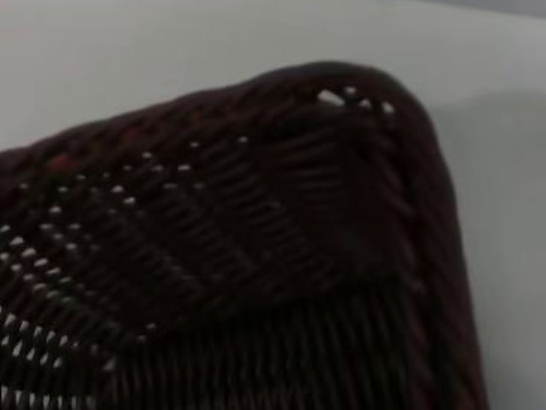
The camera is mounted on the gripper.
The image puts the basket at pixel (216, 391) at a depth of 35.0 cm.
Taking depth into account, the spot at (156, 57) and the basket at pixel (216, 391) are 15.8 cm apart.
Taking depth into account, the spot at (483, 39) and the spot at (491, 26) are 0.6 cm apart.
Relative to the camera, the spot at (365, 373) sits at a depth of 32.4 cm.
